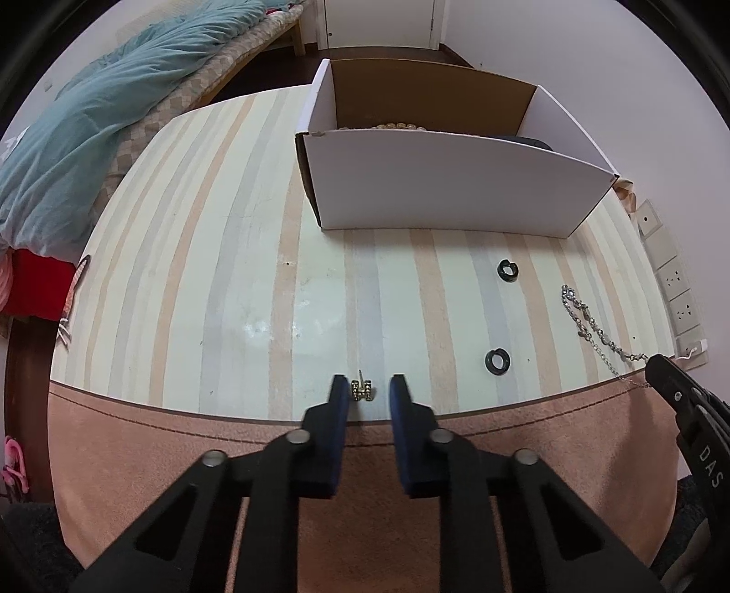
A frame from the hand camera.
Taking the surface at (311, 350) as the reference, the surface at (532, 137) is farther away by 0.039 m.
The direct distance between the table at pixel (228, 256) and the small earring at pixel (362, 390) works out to 0.116 m.
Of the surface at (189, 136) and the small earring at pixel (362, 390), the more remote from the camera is the surface at (189, 136).
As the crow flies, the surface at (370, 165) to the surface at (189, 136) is 0.265 m.
